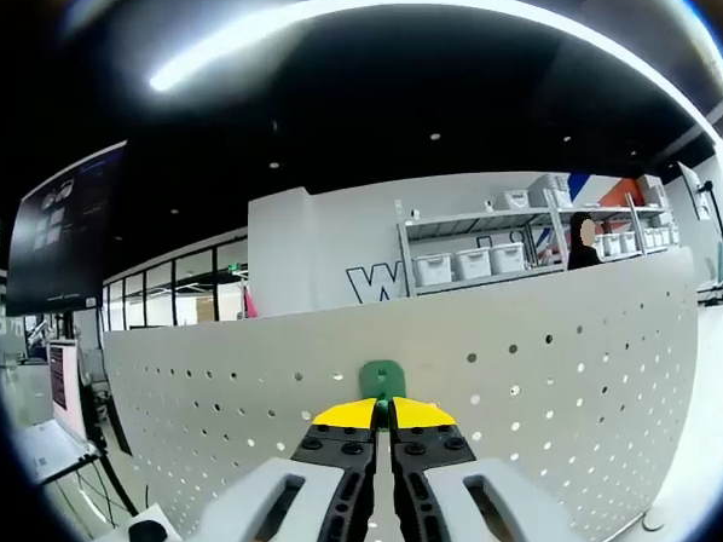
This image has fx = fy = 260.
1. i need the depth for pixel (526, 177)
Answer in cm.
261.3 cm
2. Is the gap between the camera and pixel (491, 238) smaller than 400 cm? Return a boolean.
true
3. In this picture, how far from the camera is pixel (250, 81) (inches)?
55.8 in
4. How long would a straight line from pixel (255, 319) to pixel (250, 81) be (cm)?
209.8 cm
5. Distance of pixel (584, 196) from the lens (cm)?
247.8 cm
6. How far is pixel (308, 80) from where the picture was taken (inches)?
60.5 in
